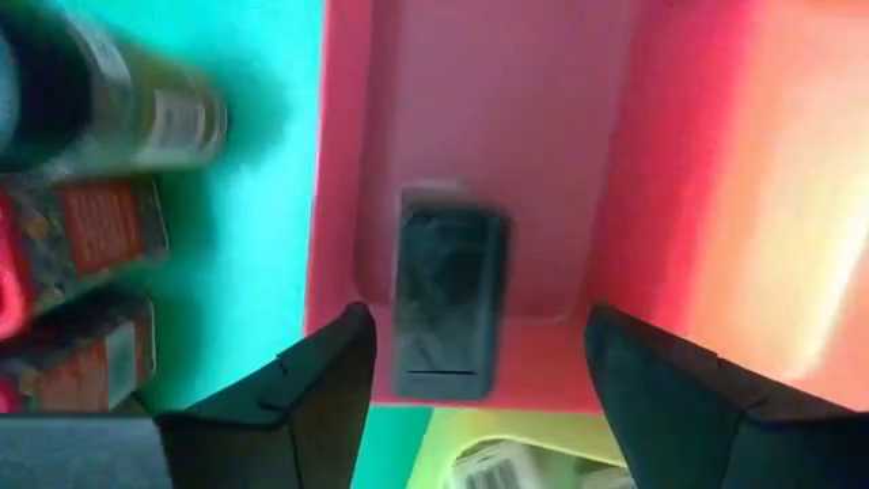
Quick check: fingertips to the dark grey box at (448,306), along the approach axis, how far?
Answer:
16 mm
